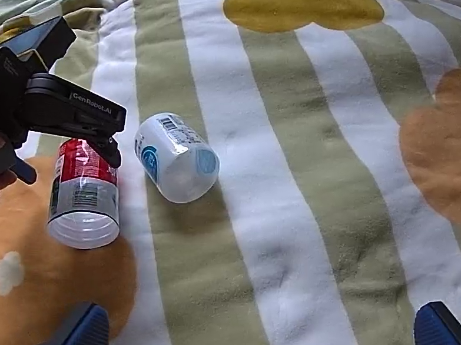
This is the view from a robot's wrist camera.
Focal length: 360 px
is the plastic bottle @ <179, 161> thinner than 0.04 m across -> No
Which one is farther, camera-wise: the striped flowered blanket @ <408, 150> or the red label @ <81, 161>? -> The striped flowered blanket
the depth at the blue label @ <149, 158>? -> 0.305 m
